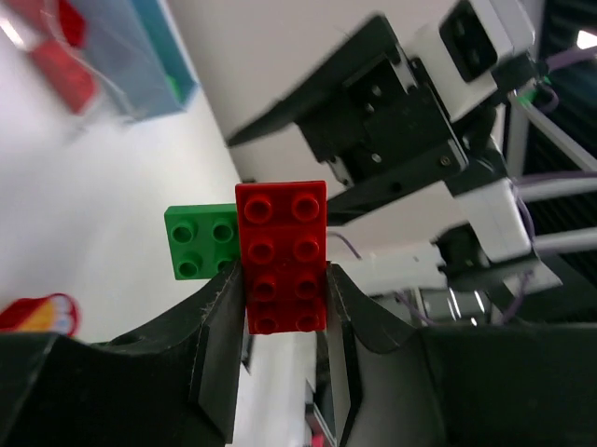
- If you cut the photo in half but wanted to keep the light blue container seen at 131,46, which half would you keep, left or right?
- Left
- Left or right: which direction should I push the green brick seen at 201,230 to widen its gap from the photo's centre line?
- Left
